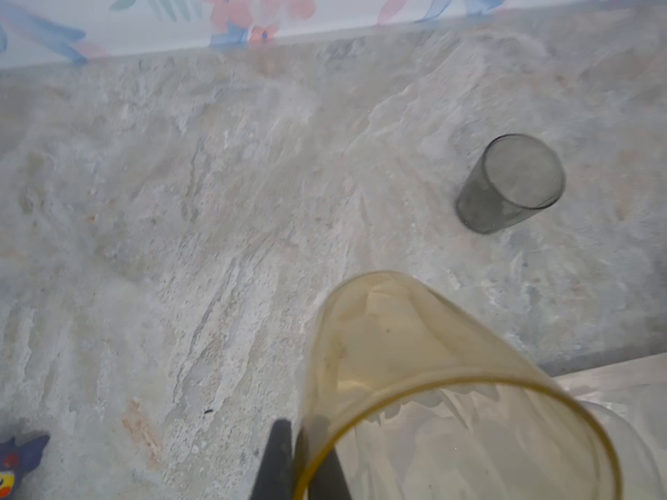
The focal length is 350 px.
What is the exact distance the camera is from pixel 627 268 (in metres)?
0.404

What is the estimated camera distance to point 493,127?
1.467ft

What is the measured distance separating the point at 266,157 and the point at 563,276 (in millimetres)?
340

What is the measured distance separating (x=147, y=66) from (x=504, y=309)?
490 mm

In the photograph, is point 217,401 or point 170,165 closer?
point 217,401

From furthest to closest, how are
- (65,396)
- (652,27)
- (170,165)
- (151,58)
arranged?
(652,27) > (151,58) > (170,165) > (65,396)

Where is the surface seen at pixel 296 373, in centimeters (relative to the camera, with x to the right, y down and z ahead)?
(-3.5, 10.6, 32.9)

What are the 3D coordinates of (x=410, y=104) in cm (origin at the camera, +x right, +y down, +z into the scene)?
(9.4, -17.0, 44.5)

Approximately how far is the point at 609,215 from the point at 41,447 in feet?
1.973

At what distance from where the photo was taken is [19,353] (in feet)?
0.998

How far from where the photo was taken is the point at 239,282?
13.76 inches

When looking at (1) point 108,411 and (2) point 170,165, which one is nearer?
(1) point 108,411

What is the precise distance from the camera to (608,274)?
400 mm

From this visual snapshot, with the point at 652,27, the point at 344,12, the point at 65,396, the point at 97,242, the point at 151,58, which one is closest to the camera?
the point at 65,396

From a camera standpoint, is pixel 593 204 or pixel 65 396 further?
pixel 593 204

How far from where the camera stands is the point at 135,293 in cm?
33.3

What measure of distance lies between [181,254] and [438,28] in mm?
443

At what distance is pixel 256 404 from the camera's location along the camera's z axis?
0.316 metres

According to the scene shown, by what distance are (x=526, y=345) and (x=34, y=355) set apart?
462mm

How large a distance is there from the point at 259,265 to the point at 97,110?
268 millimetres

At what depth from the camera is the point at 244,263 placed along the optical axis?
35.6 centimetres

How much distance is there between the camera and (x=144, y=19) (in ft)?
1.347

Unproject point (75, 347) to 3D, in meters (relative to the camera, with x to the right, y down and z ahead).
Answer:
(-0.239, 0.084, 0.311)
